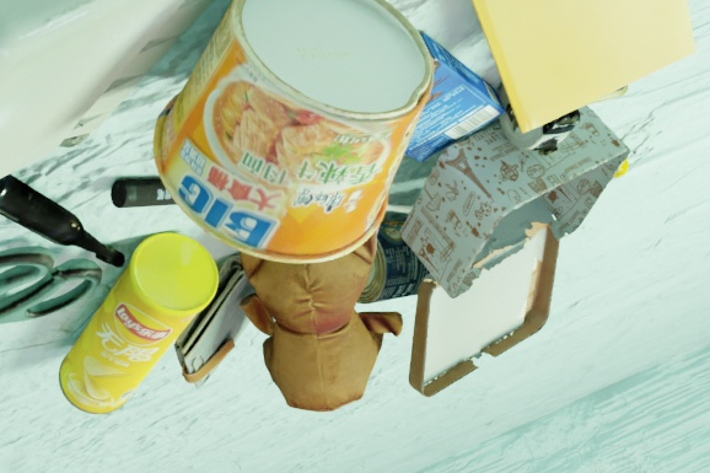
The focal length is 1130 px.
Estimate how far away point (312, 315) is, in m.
0.920
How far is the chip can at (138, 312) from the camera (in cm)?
94.9
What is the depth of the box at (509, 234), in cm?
101.9
